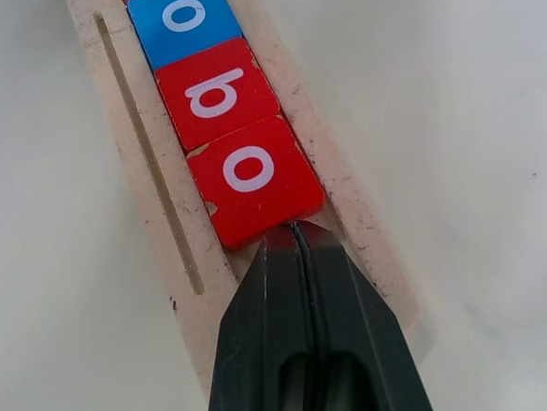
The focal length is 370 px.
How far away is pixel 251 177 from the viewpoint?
0.102 metres

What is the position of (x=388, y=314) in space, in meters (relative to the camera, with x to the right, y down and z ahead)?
(0.021, 0.019, 0.066)

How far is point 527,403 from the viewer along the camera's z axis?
0.097 meters

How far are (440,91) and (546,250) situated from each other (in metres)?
0.060

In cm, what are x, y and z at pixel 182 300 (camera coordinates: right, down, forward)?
(-2.4, 2.5, 9.7)

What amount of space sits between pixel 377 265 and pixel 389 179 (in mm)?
30

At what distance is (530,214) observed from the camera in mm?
111

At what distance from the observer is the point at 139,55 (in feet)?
0.397

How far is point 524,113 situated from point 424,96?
33mm

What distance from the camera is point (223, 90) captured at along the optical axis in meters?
0.111

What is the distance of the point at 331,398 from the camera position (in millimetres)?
61

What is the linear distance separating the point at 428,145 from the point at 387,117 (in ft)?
0.054

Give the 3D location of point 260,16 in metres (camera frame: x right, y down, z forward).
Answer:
(-0.005, -0.065, 0.127)

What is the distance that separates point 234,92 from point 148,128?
0.029 m

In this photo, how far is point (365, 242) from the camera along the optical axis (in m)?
0.103

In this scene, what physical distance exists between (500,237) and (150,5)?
13.5 centimetres

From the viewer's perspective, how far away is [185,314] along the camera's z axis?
3.79 inches

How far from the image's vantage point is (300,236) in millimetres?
89
